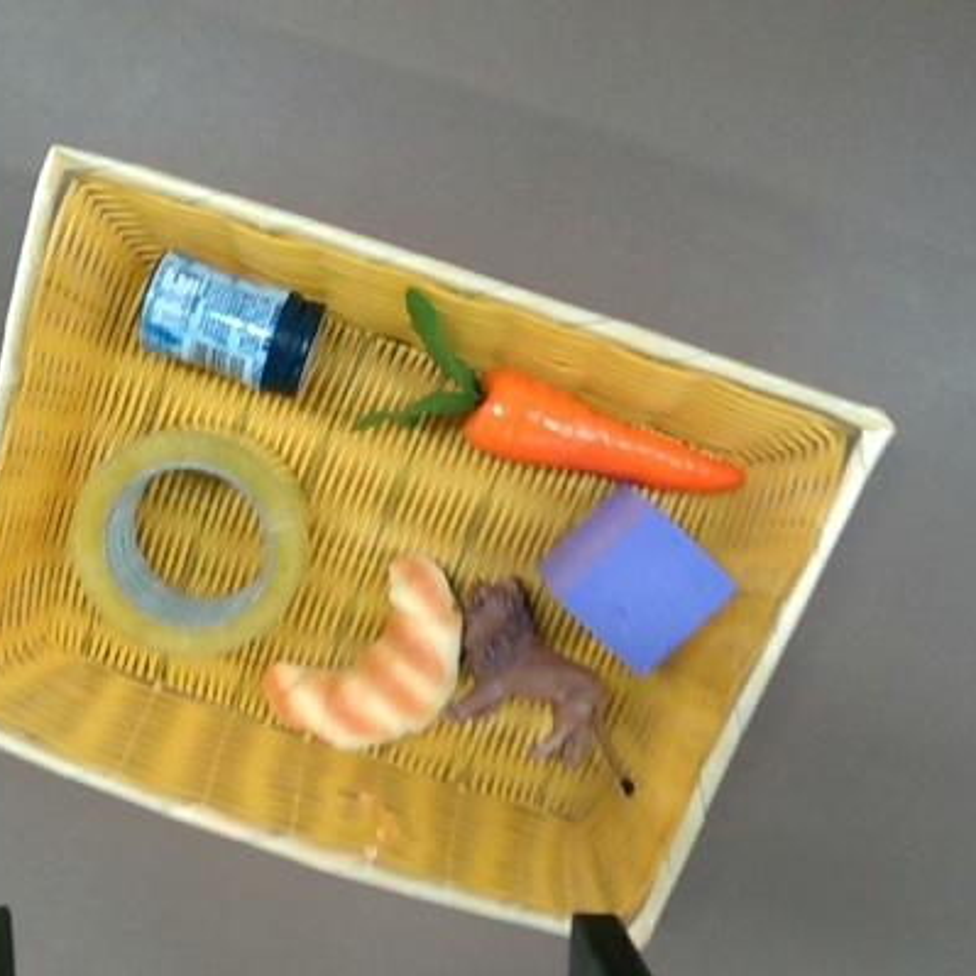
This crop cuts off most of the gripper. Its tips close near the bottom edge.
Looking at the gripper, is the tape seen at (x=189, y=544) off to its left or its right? Left.
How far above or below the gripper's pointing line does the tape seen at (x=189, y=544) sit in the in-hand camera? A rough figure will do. Up by 0.04 m.
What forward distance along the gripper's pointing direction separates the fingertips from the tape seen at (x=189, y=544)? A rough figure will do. 0.35 m.
